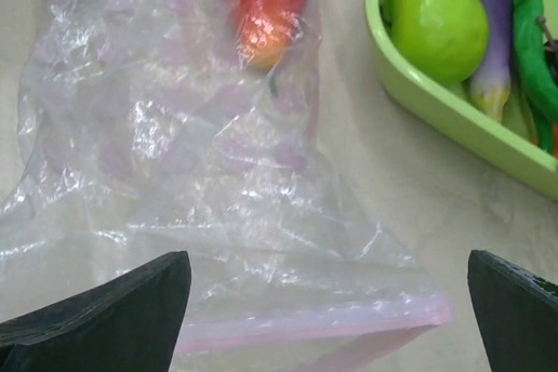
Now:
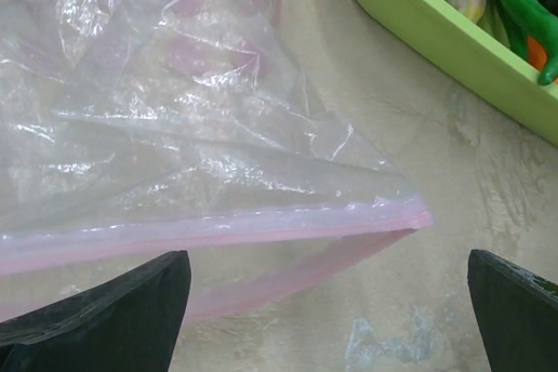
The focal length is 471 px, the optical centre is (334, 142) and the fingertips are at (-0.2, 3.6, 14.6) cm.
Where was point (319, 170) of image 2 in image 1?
[348, 270]
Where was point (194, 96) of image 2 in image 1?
[241, 205]
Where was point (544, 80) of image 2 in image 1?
out of view
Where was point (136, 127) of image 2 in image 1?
[193, 235]
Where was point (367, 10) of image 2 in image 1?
[397, 100]
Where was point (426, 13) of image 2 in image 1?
[447, 110]
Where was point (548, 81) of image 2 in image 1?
out of view
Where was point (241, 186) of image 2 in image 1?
[281, 288]
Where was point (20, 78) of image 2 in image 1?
[101, 195]
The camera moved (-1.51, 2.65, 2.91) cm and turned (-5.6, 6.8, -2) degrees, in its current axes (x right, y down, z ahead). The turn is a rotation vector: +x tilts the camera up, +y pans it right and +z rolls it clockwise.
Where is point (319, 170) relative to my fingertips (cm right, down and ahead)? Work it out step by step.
In image 1: (348, 270)
Lens distortion: small
Without the rotation = (348, 270) rotated by (5.6, -6.8, 2) degrees = (289, 221)
Shift in y = 221 - 170 = 51 px
Pixels from centre = 221 - 142 = 79 px
Depth = (focal length × move down - pixels from centre × move ahead) / shift = (471 × 2.65 - 79 × 2.91) / 51 = (1248.15 - 229.89) / 51 = 1018.26 / 51 = 20.0 cm
Right of the camera = (x - centre x) × depth / focal length = (319 - 334) × 20.0 / 471 = -0.6 cm
Down from the camera = (y - centre y) × depth / focal length = (170 - 142) × 20.0 / 471 = 1.2 cm
From the fingertips = (right, down, depth) - fingertips = (-0.6, 1.2, 20.0) - (-0.2, 3.6, 14.6) = (-0.4, -2.4, 5.4) cm
Would the fingertips close on that exact spot? no
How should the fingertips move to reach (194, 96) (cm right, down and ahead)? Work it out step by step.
In image 1: (241, 205)
Lens distortion: small
Without the rotation = (241, 205) rotated by (5.6, -6.8, 2) degrees = (181, 155)
Shift in y = 155 - 96 = 59 px
Pixels from centre = 155 - 142 = 13 px
Depth = (focal length × move down - pixels from centre × move ahead) / shift = (471 × 2.65 - 13 × 2.91) / 59 = (1248.15 - 37.83) / 59 = 1210.32 / 59 = 20.5 cm
Right of the camera = (x - centre x) × depth / focal length = (194 - 334) × 20.5 / 471 = -6.1 cm
Down from the camera = (y - centre y) × depth / focal length = (96 - 142) × 20.5 / 471 = -2.0 cm
From the fingertips = (right, down, depth) - fingertips = (-6.1, -2.0, 20.5) - (-0.2, 3.6, 14.6) = (-5.9, -5.6, 5.9) cm
Would the fingertips close on that exact spot? no
